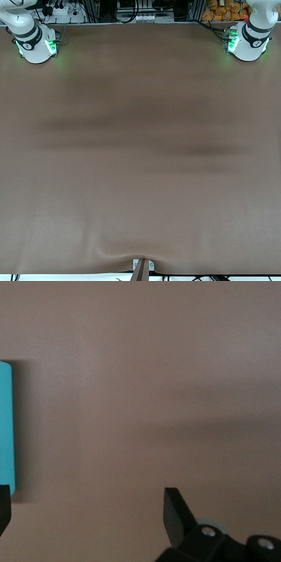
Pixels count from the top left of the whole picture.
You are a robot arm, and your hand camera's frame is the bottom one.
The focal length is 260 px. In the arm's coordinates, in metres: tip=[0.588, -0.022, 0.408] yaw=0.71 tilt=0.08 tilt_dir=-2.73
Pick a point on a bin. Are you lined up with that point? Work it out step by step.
Bin: pixel (3, 421)
Where the gripper would land: (114, 419)
Error right in the picture ≈ -0.225 m
Error up in the picture ≈ 0.006 m
Picture right, in the arm's axes = (cos(yaw), sin(yaw)) = (cos(0.71), sin(0.71)) = (0.758, 0.652)
Picture up, in the arm's axes = (-sin(yaw), cos(yaw)) = (-0.652, 0.758)
Move = error right × picture right + error up × picture up = -0.225 × (0.758, 0.652) + 0.006 × (-0.652, 0.758) = (-0.174, -0.142) m
Goal = tip + move = (0.588, -0.022) + (-0.174, -0.142) = (0.414, -0.164) m
Length of the move = √((-0.174)² + (-0.142)²) = 0.225 m
Lined up (within 0.02 m)? 0.225 ≥ 0.02, so no
